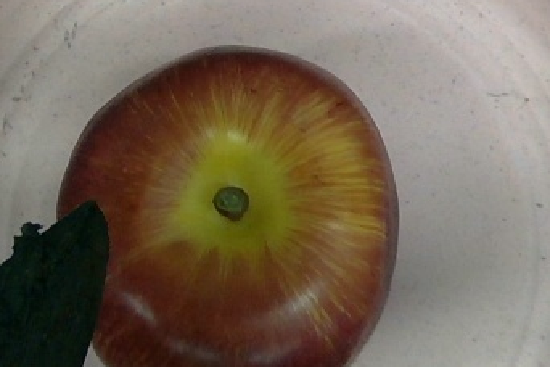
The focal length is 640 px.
Question: Where does the plate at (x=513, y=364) lie vertically with respect to the gripper's line of approach, according to the wrist camera (cm)? Positive means down.
Answer: 9.7

Question: How much farther forward along the gripper's pointing direction is the apple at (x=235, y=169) than the fingertips (cm)?
Answer: 2.3

Question: Tell me the sideways distance I'd have to cover to line up with the plate. (in cm) Positive means right.
Answer: 5.2

Question: From the fingertips, how far forward (along the gripper axis) is the plate (cm)?
Answer: 5.0

